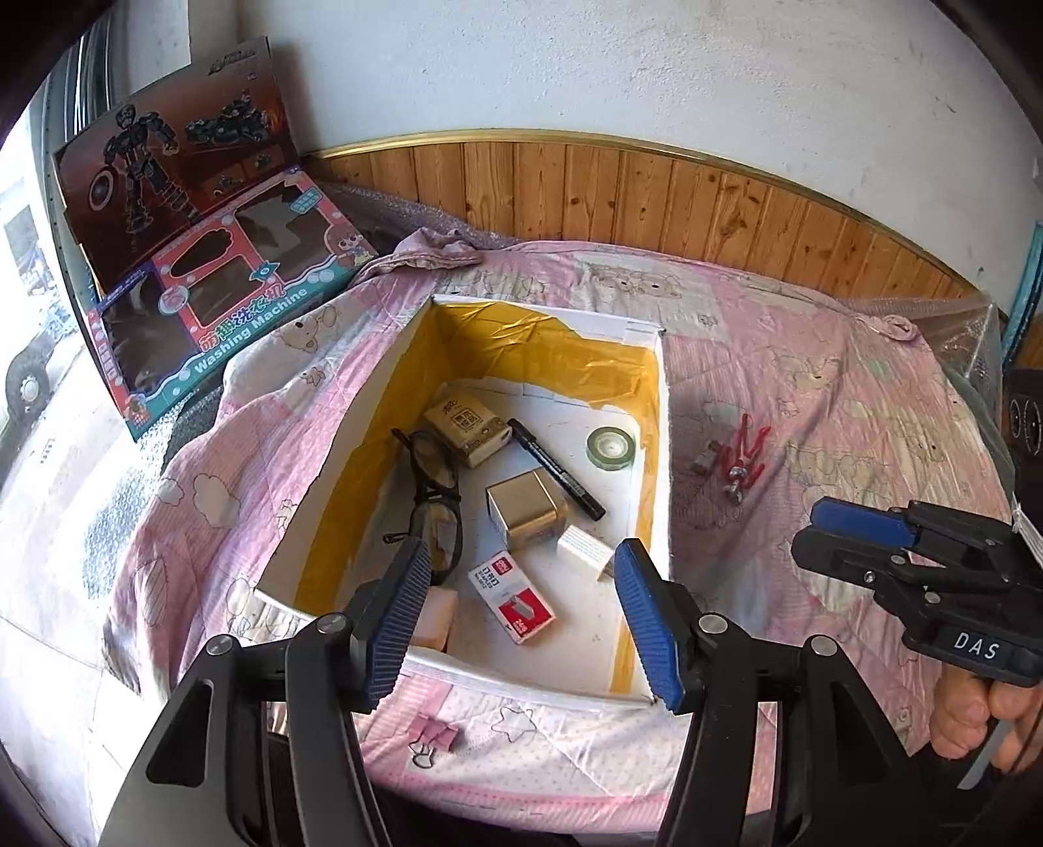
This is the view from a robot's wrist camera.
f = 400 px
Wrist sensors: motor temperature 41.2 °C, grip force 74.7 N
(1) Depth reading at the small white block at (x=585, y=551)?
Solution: 0.300 m
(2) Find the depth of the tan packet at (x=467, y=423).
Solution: 0.384 m
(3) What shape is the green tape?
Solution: A round ring
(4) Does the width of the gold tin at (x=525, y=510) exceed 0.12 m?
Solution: no
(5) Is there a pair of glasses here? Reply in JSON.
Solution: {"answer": "yes"}
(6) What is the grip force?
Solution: 74.7 N
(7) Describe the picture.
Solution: Black gripper jaws with blue pads reach toward a shallow white box of small items, including glasses, a marker and tape, on a pink patterned cloth.
